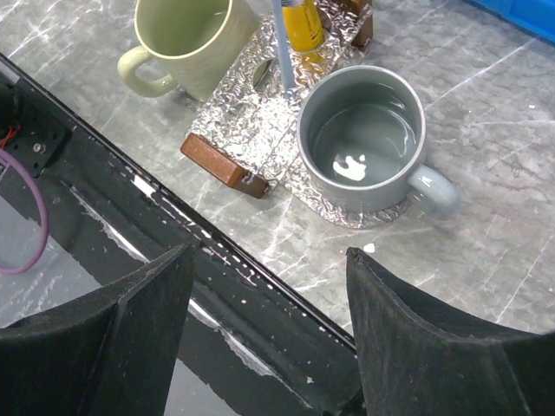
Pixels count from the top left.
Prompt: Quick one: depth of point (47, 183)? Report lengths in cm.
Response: 43.5 centimetres

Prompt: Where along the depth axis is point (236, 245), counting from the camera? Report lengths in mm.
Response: 371 millimetres

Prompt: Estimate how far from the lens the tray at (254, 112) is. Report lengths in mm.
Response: 309 millimetres

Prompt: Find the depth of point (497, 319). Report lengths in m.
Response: 0.304 metres

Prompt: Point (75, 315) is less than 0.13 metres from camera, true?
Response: yes

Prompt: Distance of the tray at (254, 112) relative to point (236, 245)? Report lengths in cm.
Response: 13.3 centimetres

